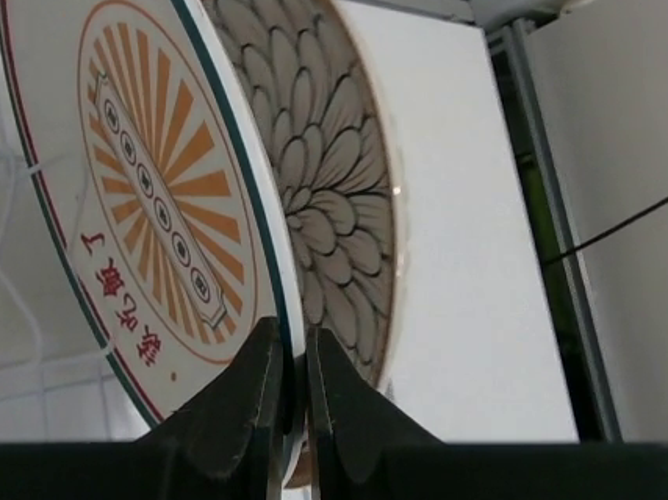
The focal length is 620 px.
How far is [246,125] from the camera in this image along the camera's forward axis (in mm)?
120

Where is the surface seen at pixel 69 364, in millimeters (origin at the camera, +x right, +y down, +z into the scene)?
(-131, 57, 298)

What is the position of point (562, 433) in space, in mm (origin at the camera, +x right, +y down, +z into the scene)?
(212, 171, 581)

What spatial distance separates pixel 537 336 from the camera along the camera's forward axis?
58.4 centimetres

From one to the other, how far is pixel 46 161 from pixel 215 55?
0.161 m

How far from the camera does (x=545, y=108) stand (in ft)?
2.721

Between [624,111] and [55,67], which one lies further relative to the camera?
[624,111]

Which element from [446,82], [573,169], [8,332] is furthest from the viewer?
[573,169]

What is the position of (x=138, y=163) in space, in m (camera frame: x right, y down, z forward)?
(-0.063, -0.028, 0.194)

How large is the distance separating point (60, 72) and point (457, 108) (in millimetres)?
423

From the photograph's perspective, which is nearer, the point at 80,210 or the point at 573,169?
the point at 80,210

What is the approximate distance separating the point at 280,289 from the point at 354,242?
0.064 m

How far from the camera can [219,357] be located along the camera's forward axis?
193 millimetres

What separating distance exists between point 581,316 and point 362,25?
499mm

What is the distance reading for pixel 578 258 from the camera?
0.804 meters

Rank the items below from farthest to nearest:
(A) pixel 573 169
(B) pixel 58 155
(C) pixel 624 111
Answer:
1. (A) pixel 573 169
2. (C) pixel 624 111
3. (B) pixel 58 155

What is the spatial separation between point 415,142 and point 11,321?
345 millimetres

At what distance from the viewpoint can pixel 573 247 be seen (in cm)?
80.5

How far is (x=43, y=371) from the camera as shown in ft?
0.948

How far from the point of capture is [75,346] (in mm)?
302

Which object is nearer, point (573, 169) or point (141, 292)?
point (141, 292)

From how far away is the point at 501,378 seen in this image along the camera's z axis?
1.747 feet
